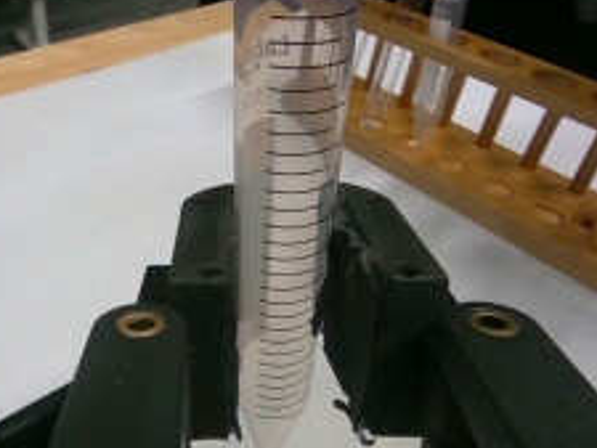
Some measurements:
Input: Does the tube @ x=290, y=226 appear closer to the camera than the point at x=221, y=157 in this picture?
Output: yep
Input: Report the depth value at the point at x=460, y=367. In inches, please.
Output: approx. 2.5 in
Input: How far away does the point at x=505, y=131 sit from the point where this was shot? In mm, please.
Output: approx. 432 mm
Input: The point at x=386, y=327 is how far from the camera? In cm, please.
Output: approx. 6.9 cm
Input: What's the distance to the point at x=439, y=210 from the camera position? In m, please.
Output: approx. 0.348 m
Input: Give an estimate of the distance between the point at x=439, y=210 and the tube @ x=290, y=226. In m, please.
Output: approx. 0.282 m
